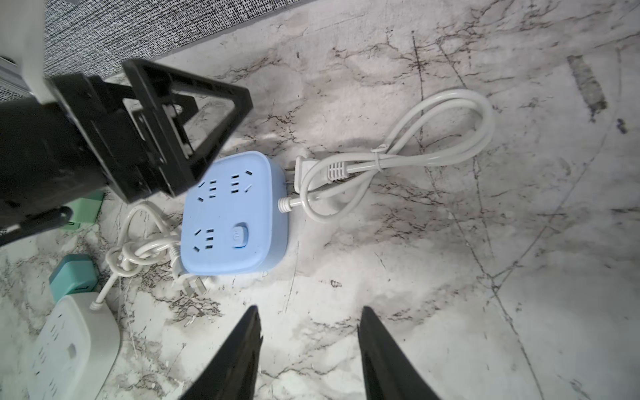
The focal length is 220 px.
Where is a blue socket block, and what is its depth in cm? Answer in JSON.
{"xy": [236, 214], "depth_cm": 18.5}
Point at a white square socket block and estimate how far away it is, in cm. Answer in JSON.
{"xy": [69, 346], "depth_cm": 22.8}
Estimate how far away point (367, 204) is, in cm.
17.8
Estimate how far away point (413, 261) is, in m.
0.16
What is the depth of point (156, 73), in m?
0.13
